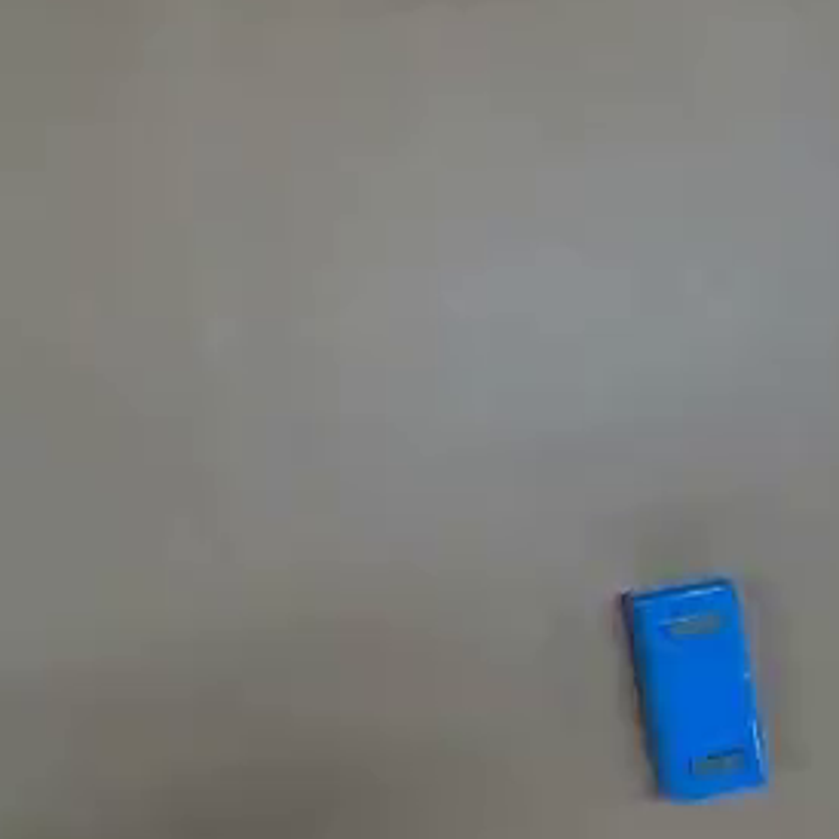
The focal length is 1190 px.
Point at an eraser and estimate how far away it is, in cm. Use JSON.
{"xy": [696, 687], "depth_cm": 60.2}
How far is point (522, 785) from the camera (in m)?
0.633
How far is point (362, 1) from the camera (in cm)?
62.5
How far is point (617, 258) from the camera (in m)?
0.629
